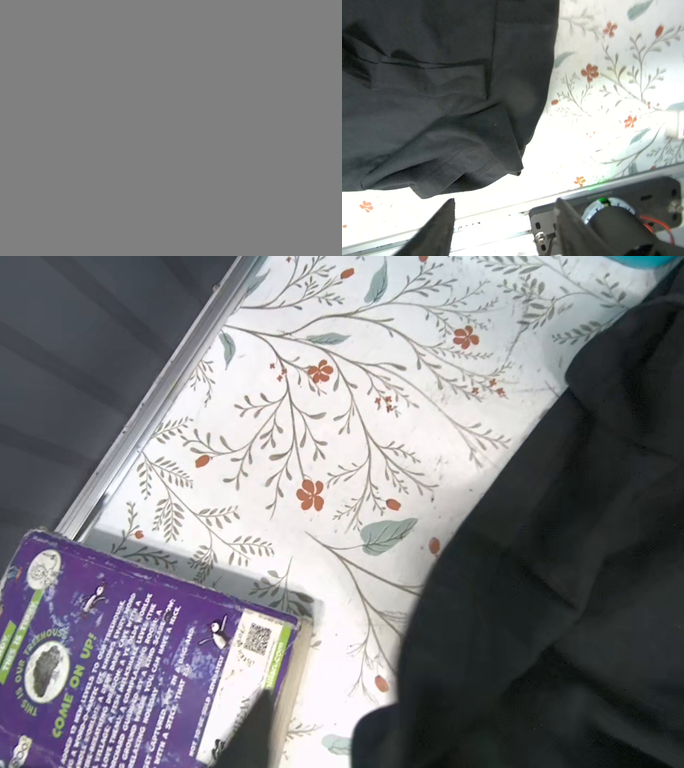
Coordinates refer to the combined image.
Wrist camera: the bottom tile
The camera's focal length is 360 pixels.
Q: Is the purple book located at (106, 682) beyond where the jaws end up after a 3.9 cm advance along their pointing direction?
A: yes
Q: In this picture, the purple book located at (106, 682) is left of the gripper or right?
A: left
